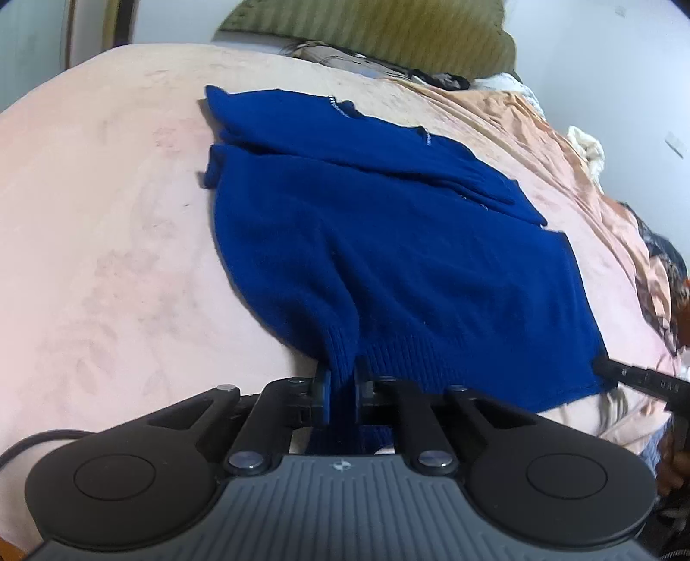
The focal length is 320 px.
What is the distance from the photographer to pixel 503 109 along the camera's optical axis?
80.1 cm

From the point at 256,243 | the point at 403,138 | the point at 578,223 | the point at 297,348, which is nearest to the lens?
the point at 297,348

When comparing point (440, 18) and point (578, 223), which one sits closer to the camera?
point (578, 223)

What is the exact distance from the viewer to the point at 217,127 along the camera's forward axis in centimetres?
29.3

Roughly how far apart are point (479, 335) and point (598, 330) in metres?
0.193

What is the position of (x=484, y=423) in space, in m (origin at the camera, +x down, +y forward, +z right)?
(0.034, 0.069, 0.036)

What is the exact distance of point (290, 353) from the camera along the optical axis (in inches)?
6.13

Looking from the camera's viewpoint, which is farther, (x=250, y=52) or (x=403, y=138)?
(x=250, y=52)

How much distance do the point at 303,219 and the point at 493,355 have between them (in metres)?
0.159

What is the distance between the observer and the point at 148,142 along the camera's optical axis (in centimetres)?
23.9

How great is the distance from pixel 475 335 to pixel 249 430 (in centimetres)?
17.6

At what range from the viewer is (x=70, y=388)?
3.98 inches

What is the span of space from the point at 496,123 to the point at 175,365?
94.5 centimetres

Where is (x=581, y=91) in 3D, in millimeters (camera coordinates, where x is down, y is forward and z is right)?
(-1378, 1497, 1715)

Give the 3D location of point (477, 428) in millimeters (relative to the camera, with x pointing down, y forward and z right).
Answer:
(34, 67, 33)

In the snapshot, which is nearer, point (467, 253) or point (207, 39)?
point (467, 253)

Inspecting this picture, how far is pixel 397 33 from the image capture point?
1281mm

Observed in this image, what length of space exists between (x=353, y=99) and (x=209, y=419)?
22.60 inches

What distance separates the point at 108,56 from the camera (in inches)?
16.07

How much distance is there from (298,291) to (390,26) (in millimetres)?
1722

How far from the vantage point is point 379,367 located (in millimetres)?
160

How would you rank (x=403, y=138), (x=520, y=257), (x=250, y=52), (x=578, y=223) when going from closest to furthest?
(x=520, y=257), (x=403, y=138), (x=578, y=223), (x=250, y=52)

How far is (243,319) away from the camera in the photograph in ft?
0.524
